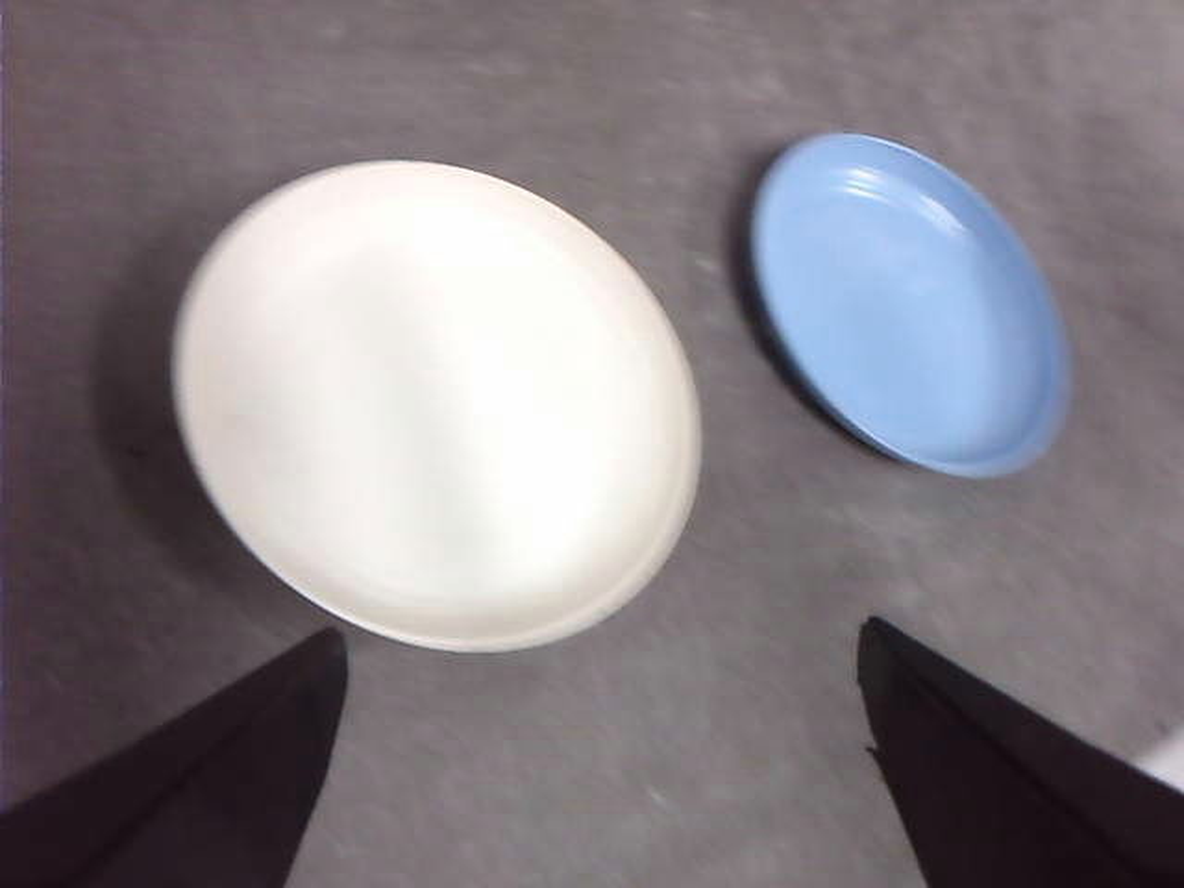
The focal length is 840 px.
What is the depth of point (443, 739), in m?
0.308
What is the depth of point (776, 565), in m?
0.392
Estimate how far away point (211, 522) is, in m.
0.301
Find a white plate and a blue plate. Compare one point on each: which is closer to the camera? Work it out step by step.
White plate: at (435, 396), depth ≈ 34.6 cm
Blue plate: at (907, 302), depth ≈ 48.4 cm
Compare the depths: 34.6 < 48.4
Closer: white plate
